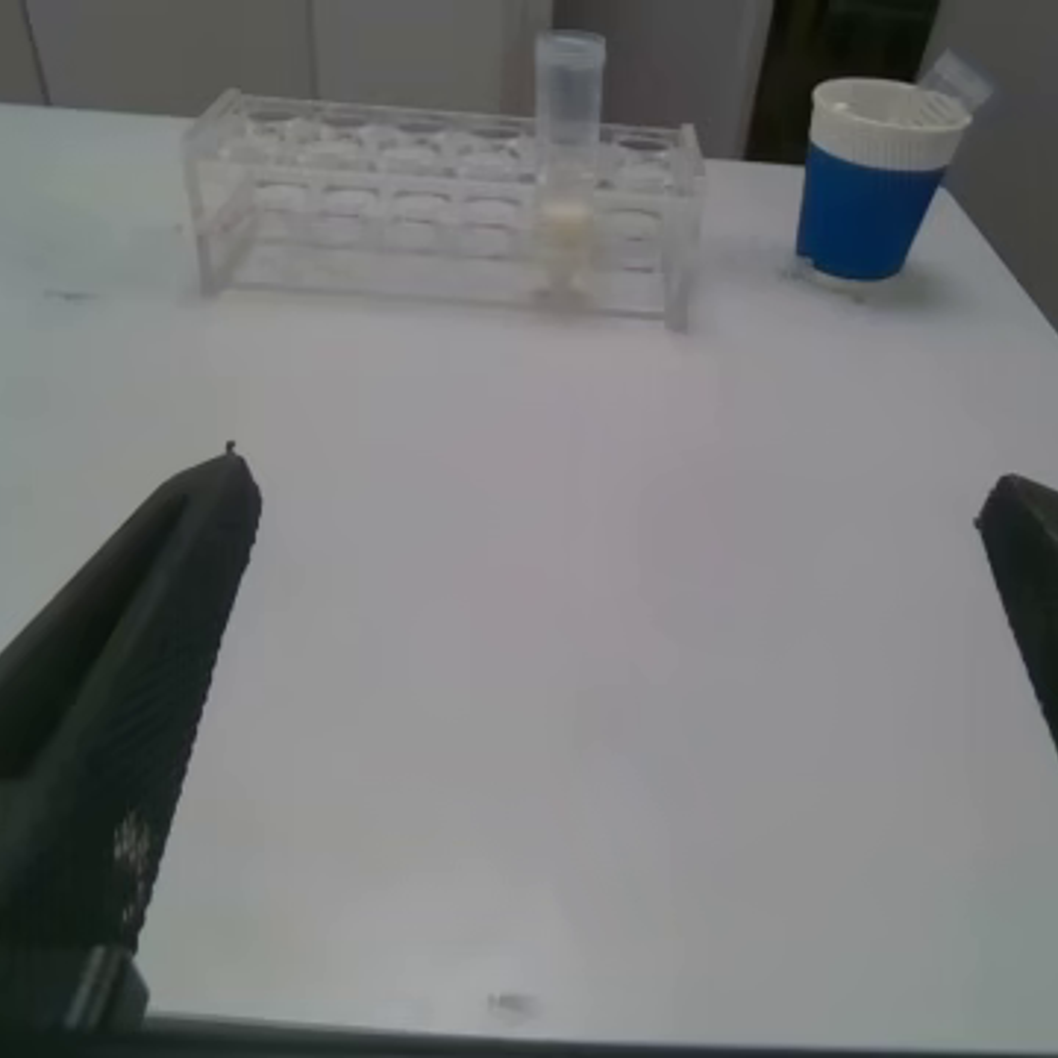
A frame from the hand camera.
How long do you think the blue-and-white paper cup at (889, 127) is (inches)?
4.0
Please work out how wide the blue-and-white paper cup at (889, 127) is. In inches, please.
2.4
